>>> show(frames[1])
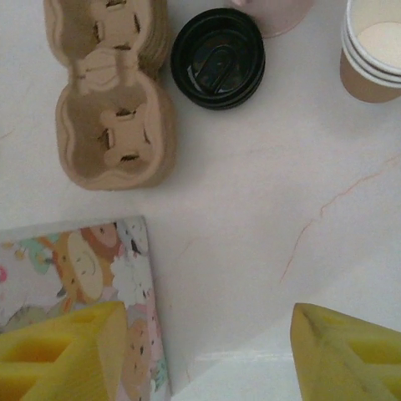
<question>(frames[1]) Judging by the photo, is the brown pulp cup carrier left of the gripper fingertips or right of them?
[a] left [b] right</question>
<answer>[a]</answer>
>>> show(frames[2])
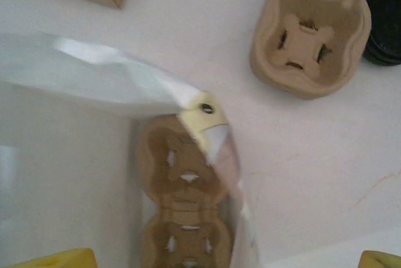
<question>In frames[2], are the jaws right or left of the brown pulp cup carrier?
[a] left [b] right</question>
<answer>[a]</answer>
